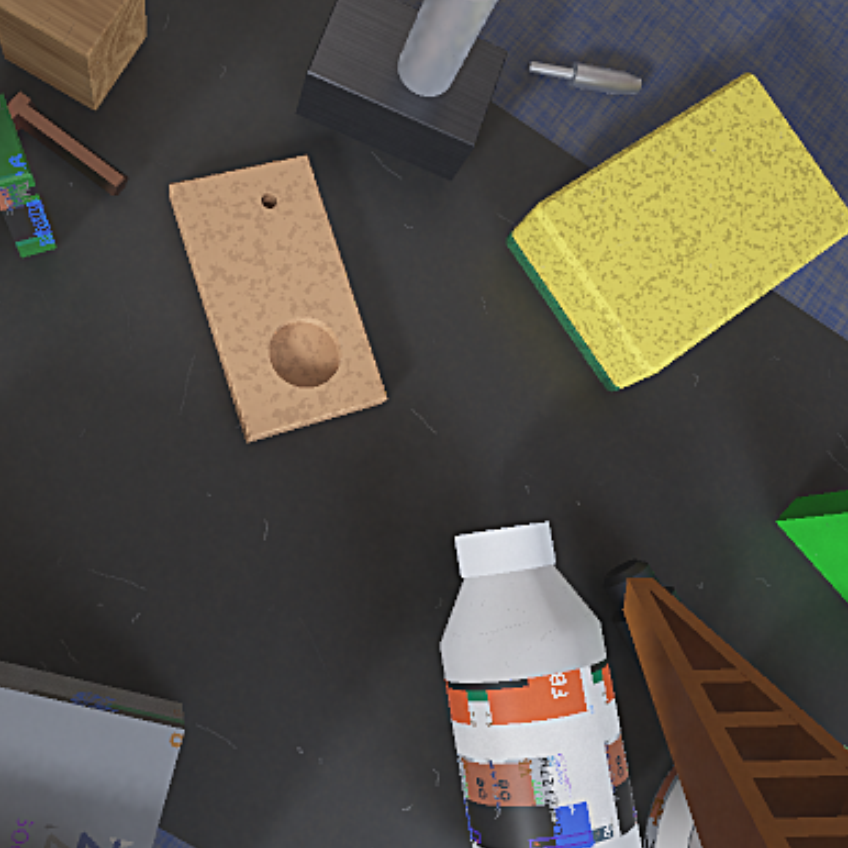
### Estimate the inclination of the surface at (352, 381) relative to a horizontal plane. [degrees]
0

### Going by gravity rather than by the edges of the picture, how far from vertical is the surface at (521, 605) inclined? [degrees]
57

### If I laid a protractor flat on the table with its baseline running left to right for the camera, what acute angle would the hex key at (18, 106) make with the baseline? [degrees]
34

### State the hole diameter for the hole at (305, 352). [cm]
2.4

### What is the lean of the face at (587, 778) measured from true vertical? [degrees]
81

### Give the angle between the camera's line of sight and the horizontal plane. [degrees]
72

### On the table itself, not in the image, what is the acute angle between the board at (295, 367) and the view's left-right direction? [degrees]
71

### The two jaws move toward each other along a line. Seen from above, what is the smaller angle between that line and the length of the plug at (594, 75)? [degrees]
5

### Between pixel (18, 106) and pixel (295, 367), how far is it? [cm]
12.3

